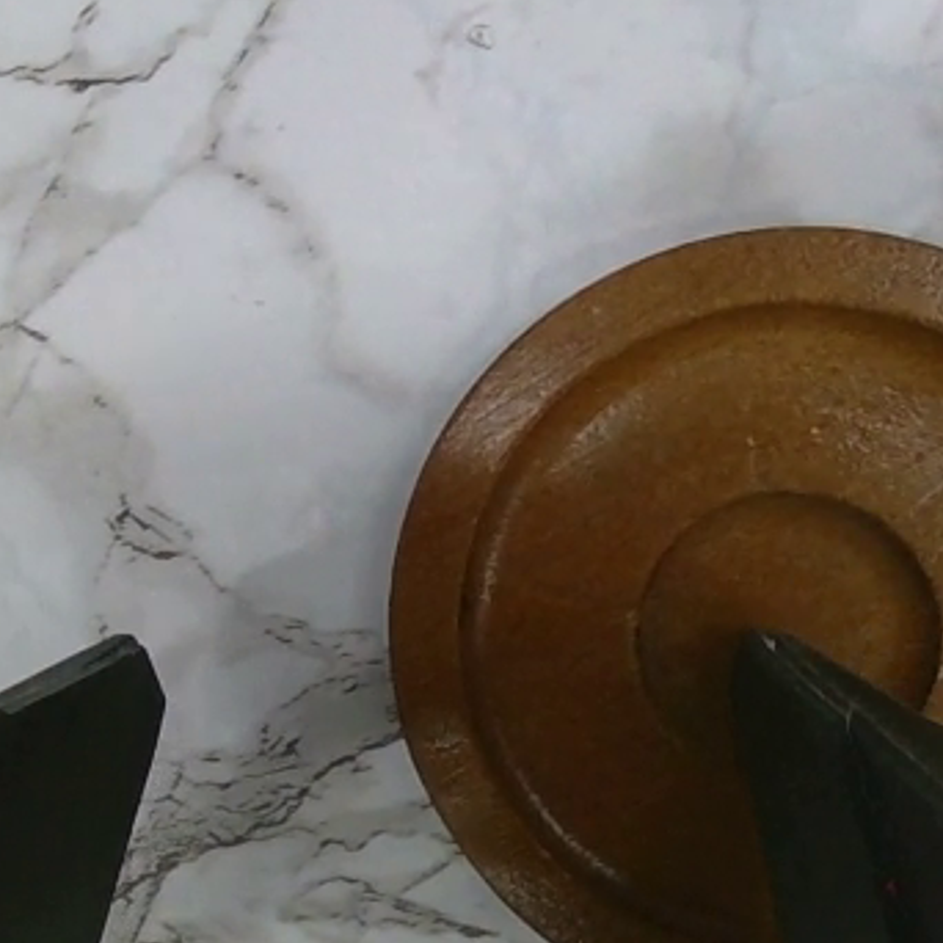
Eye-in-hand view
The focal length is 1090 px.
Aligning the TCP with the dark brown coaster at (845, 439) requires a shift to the right.
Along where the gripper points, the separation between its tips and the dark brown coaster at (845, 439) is 0.02 meters.
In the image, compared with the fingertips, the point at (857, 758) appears lower.
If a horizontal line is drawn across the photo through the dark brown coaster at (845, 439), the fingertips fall below it.
